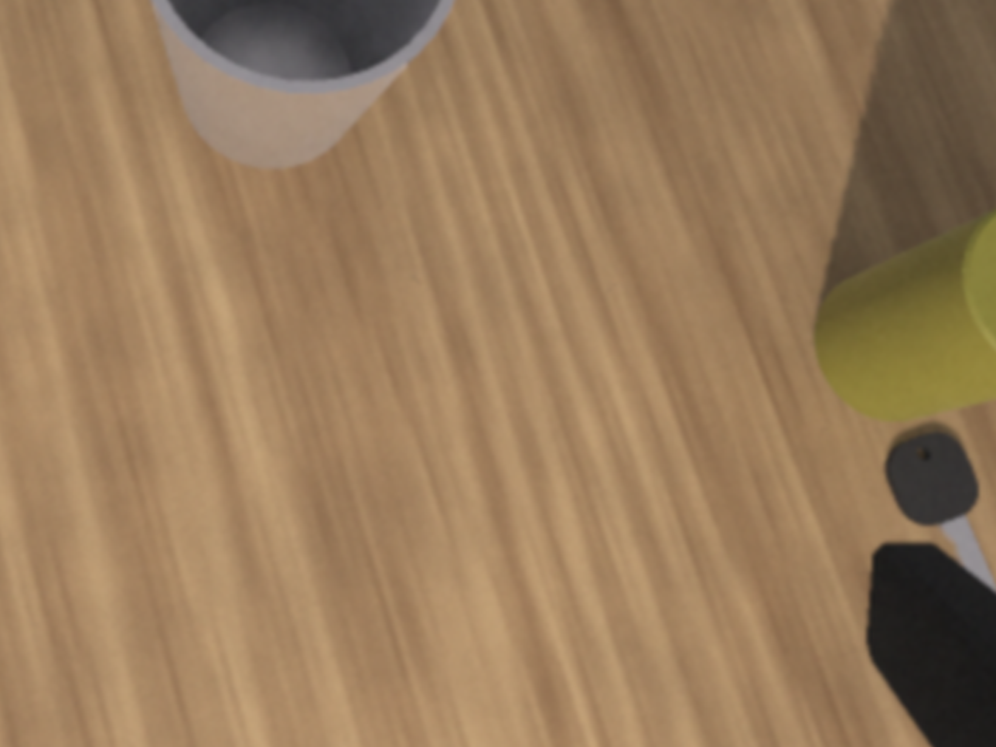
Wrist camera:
Report the horizontal and vertical correction that brings the gripper in line with point x=861, y=669. Answer: Just 14.2 cm to the right and 14.0 cm down.
How far do I shift left or right to line up with the key at pixel x=937, y=493? Answer: About 16.8 cm to the right.
The key at pixel x=937, y=493 is how far from the camera? Answer: 41.9 cm from the camera.
Should the hand be moved left or right to match up with the cylinder at pixel x=980, y=312? Answer: Right, as far as I can tell.
Operator check: point x=785, y=357 left or right of TCP? Answer: Right, I think.
Would a 43 cm advance of the TCP along its approach vector fall short of the cylinder at pixel x=980, y=312? Answer: No.
How far does the TCP still need to travel forward to reach the level of point x=785, y=357? Answer: 28.7 cm from the fingertips.
